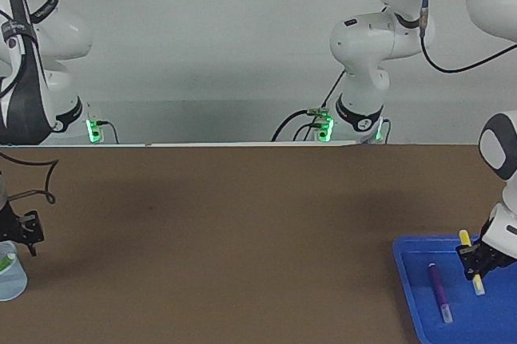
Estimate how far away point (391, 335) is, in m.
0.953
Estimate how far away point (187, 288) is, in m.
1.005
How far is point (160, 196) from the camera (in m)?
1.147
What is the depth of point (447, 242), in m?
1.052
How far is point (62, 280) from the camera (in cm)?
101.5
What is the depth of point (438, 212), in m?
1.134
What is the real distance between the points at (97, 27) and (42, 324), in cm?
110.8
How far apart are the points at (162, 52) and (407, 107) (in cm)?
99.1
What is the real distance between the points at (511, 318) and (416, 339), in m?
0.215
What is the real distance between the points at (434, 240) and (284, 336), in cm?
40.1
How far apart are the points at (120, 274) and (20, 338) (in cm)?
22.7
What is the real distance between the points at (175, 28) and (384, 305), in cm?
117.7
